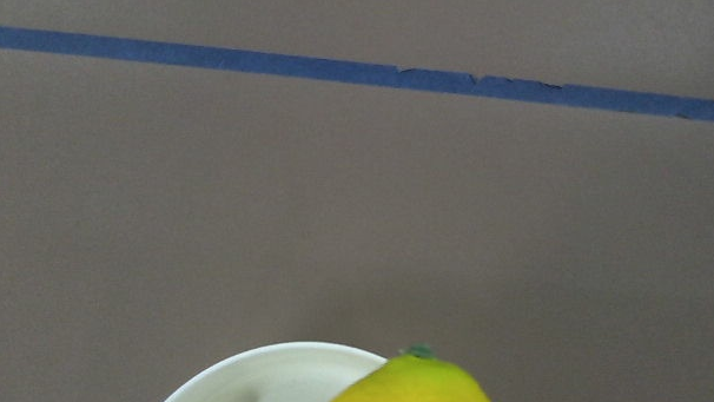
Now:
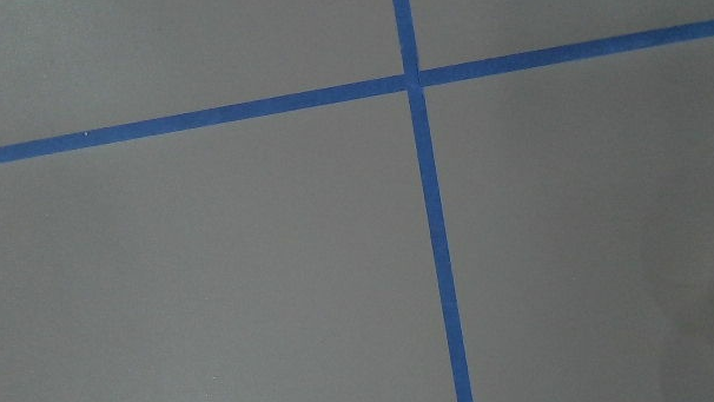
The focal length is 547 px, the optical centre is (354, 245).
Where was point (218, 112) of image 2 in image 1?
out of view
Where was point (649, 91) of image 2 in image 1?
[162, 121]
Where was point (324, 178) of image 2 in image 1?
out of view
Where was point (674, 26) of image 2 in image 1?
[220, 46]
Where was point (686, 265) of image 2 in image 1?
[143, 391]
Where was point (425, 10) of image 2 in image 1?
out of view
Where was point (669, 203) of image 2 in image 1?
[145, 287]
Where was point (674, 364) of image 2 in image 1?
out of view
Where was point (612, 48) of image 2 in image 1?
[128, 51]
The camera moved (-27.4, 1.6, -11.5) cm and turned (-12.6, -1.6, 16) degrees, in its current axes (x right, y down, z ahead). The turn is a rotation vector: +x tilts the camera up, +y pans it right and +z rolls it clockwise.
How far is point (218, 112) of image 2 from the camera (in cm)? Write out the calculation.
In image 1: out of view, so can't triangulate
Depth by eye ≈ 34.3 cm
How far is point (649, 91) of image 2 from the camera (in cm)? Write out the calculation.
In image 1: (162, 121)
Lens distortion: small
Without the rotation = (162, 121) rotated by (12.6, 1.6, -16) degrees = (121, 51)
Shift in x = 121 − 649 = -528 px
Pixels from centre = 121 − 354 = -233 px
Depth = (focal length × move right − pixels from centre × move ahead) / shift = (547 × (-27.4) − (-233) × (-11.5)) / (-528) = (-14987.8 − 2679.5) / (-528) = -17667.3 / (-528) = 33.5 cm
